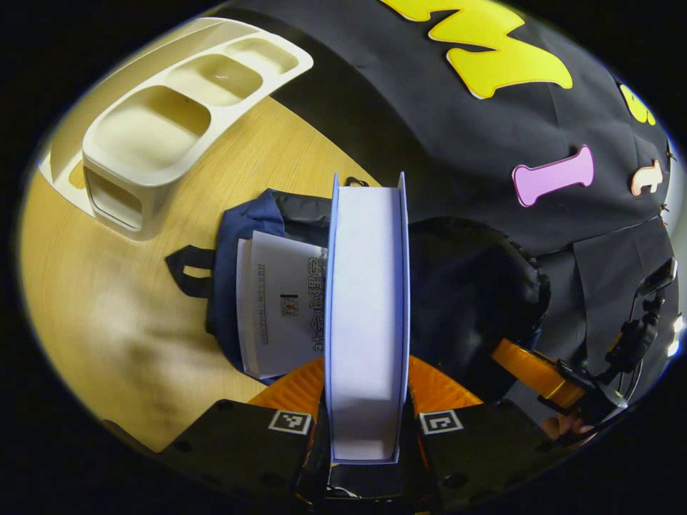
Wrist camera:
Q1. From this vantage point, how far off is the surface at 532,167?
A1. 0.368 meters.

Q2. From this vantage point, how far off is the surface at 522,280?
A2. 0.135 meters.

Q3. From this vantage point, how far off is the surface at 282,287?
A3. 0.234 meters.

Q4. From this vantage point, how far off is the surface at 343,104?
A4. 0.348 meters.

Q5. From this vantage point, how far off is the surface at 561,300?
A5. 0.489 meters.

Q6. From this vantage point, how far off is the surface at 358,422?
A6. 0.091 meters.

